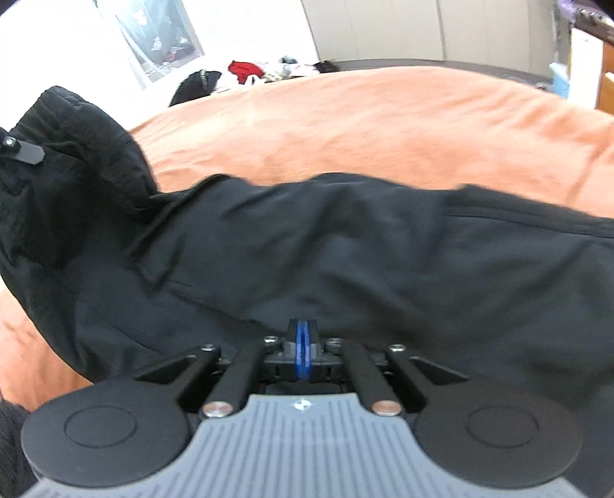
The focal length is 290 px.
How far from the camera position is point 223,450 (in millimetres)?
45

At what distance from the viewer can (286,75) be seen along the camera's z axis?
213.9 centimetres

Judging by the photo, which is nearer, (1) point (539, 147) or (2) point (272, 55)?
(1) point (539, 147)

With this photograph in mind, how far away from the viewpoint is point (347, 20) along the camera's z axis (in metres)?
1.90

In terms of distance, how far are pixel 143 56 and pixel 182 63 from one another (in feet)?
1.30

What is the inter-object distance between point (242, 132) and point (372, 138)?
205 millimetres

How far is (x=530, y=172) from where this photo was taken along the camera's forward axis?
8.07 inches

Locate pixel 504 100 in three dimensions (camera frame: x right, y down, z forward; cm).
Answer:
(25.8, -20.6, 26.7)

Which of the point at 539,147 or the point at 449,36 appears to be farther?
the point at 449,36

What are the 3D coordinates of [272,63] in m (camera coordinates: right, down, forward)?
(-0.367, -2.008, 2.458)

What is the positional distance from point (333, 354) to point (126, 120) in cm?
214.2

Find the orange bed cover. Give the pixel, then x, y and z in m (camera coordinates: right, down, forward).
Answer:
(383, 122), at (0.091, -0.161, 0.309)

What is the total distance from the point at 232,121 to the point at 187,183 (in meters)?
0.17

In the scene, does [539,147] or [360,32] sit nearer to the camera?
[539,147]

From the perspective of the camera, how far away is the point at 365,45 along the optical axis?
2.06m

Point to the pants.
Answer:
[345, 245]

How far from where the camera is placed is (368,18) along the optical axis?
180.8 centimetres

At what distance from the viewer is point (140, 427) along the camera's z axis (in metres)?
0.05

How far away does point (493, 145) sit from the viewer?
23.9 centimetres
